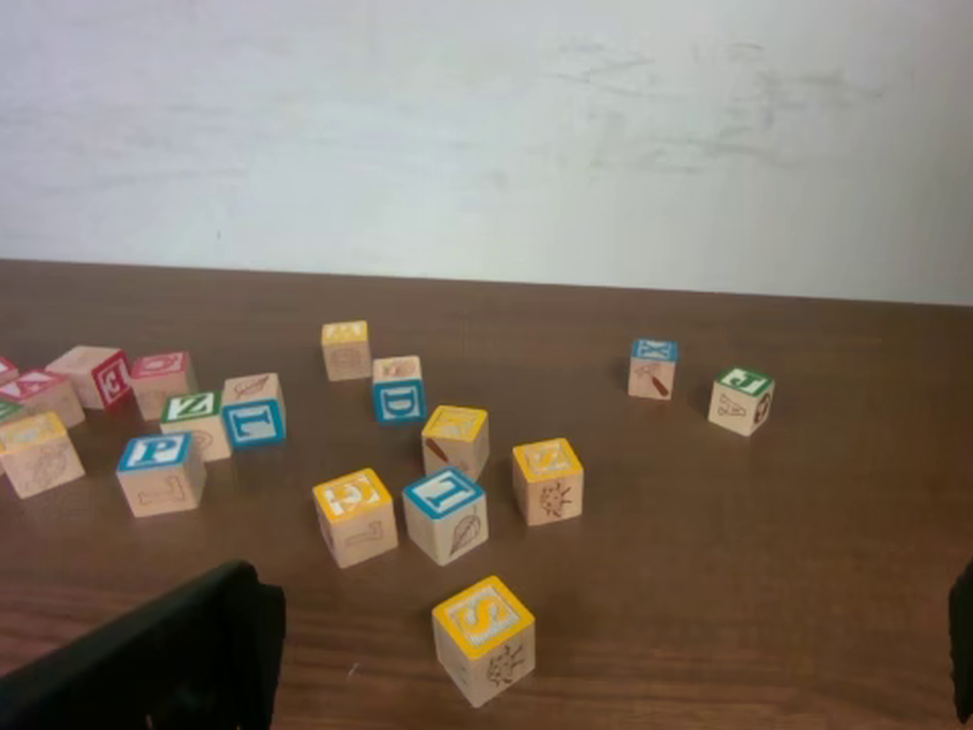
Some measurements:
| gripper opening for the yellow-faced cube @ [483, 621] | 1.6 inches |
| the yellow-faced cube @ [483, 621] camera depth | 10.1 inches |
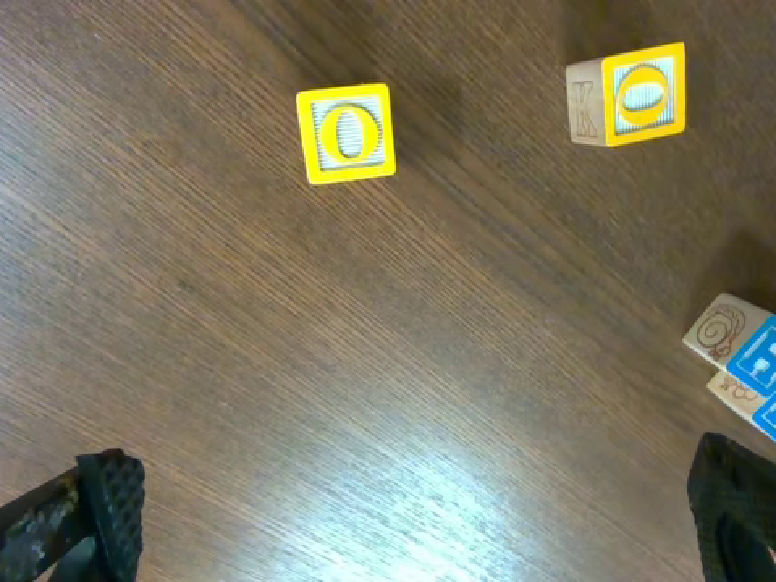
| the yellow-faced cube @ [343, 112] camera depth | 6.8 inches |
